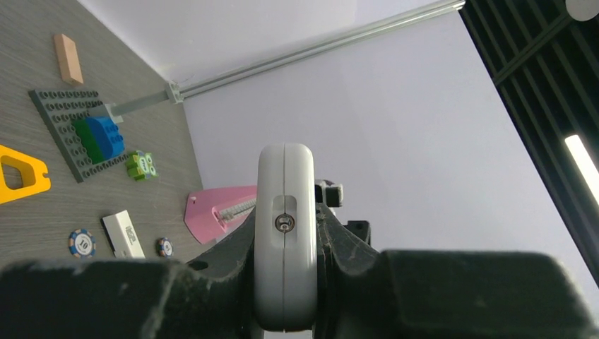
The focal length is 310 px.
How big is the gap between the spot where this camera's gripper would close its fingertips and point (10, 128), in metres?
0.380

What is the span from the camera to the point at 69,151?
402 millimetres

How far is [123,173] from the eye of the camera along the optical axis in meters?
0.521

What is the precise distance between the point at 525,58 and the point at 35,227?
274.9 centimetres

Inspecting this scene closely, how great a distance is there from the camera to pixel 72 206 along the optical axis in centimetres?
38.9

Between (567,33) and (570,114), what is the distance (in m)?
0.504

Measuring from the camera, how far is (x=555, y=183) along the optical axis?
7.484 feet

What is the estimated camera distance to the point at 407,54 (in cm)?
95.7

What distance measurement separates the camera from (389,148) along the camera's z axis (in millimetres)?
903

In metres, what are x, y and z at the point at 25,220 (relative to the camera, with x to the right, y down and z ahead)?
(-0.292, 0.054, 0.322)

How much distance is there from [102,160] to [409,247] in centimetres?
75.2

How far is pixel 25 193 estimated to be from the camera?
315mm

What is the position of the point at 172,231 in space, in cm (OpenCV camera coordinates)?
(-26.1, 12.5, 62.3)

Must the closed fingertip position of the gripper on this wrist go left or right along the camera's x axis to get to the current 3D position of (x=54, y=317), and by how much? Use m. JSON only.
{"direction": "left", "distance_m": 0.021}

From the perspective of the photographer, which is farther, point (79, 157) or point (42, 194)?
point (79, 157)

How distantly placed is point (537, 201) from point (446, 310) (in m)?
1.036

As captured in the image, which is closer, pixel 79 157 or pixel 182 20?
pixel 79 157

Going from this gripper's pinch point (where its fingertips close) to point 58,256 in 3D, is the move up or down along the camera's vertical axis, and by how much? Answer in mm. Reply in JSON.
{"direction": "down", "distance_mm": 81}

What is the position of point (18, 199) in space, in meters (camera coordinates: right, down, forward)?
(-0.300, 0.031, 0.323)

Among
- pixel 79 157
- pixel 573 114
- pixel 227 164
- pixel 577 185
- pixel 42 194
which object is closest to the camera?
pixel 42 194

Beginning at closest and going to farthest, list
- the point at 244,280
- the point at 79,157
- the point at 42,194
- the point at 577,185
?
the point at 244,280 → the point at 42,194 → the point at 79,157 → the point at 577,185

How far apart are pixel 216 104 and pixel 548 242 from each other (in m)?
1.035

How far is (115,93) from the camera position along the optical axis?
0.578m

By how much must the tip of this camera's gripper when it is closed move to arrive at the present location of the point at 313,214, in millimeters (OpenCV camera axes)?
(7, -6, -63)

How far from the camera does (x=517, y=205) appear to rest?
0.842 m

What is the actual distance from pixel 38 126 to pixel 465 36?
1.092 m
